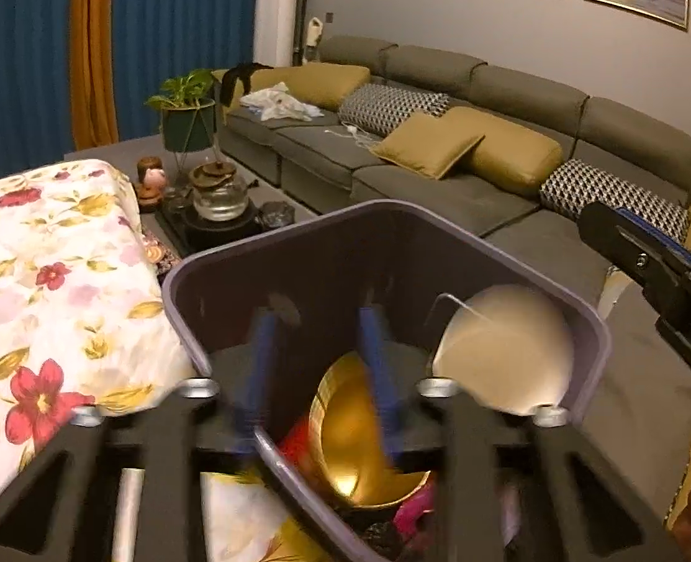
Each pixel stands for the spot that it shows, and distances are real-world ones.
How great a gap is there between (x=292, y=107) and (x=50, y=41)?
195.8cm

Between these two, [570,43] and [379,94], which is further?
[379,94]

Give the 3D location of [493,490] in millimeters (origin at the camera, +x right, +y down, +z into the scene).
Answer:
(25, 36, 54)

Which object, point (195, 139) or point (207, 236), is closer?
point (207, 236)

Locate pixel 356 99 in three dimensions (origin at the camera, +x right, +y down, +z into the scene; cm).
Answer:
(7.5, -107.9, 207.7)

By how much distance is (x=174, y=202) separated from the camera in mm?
952

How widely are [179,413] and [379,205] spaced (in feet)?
0.906

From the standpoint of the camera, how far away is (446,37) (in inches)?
75.81

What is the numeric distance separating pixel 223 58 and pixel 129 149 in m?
1.138

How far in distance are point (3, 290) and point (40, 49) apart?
112.22 inches

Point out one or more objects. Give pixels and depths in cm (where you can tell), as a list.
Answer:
- grey-purple trash bin (389,218): 32.9 cm
- long grey sofa (451,194): 138.9 cm
- potted plant (187,109): 102.8 cm
- glass kettle (218,196)
- gold-lined paper cup (355,451)

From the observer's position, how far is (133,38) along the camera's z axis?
6.892 feet

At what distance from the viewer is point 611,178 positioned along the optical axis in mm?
1225

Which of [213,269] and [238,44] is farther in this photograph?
[238,44]

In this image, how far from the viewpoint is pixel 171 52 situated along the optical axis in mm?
2370

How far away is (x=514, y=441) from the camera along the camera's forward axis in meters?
0.069

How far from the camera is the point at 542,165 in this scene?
4.624 ft

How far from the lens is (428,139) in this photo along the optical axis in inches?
62.25
